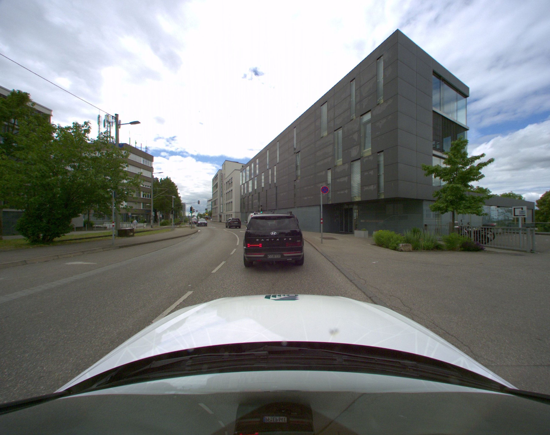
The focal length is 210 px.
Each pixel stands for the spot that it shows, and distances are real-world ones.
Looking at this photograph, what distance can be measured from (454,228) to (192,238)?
18.5 metres

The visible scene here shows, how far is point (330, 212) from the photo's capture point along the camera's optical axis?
21024 mm

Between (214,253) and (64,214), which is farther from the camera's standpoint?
(64,214)

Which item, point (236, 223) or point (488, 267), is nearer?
point (488, 267)

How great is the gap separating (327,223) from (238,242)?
10712 mm

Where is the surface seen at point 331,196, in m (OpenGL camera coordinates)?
(4.76, 1.79, -18.78)

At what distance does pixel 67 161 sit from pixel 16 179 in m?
4.11

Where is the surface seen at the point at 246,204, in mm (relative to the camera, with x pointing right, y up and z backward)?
(-7095, 2471, -44954)

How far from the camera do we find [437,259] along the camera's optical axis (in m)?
7.03

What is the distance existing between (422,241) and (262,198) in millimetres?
27732

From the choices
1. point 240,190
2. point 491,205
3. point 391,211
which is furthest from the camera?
point 240,190

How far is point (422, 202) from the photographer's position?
583 inches

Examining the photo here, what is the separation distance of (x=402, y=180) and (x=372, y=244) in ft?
15.9

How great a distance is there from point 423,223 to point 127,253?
18252 millimetres

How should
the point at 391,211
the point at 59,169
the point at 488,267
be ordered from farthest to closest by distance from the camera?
the point at 391,211 > the point at 59,169 > the point at 488,267

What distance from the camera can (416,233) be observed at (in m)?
11.3

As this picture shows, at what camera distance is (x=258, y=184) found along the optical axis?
1482 inches

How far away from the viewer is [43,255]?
310 inches

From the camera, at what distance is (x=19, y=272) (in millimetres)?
6154

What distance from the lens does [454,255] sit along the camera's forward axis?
7.92 m

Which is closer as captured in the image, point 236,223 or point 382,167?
point 382,167

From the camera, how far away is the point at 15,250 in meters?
8.97

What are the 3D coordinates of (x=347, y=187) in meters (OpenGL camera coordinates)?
(5.64, 2.32, -16.84)
